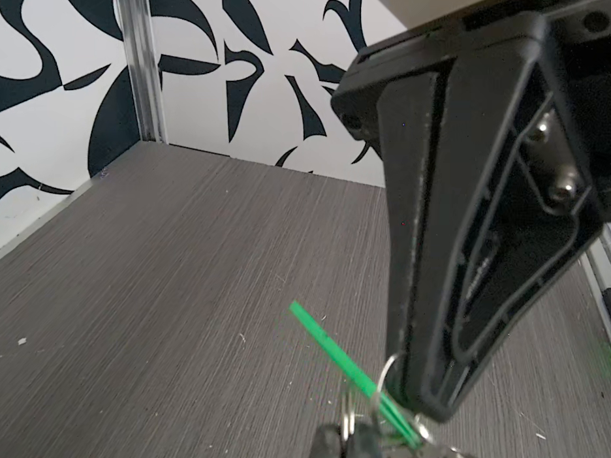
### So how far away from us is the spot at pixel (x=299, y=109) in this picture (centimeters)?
74.5 cm

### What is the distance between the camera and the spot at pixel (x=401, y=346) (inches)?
3.8 in

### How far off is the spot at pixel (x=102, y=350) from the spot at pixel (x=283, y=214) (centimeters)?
28.2 cm

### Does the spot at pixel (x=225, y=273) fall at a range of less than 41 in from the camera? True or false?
True

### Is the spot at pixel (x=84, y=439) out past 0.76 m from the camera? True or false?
False

